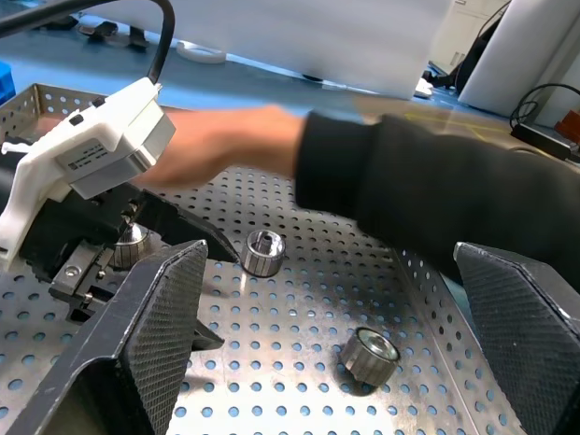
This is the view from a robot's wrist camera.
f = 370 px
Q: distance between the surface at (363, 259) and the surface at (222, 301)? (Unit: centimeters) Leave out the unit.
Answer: 14.7
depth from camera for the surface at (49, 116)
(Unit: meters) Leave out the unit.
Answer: 0.428
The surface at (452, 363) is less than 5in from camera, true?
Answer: No
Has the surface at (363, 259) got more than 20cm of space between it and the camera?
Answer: Yes
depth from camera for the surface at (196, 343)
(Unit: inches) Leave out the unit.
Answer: 8.5
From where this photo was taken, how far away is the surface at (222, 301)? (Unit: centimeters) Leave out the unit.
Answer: 27.7
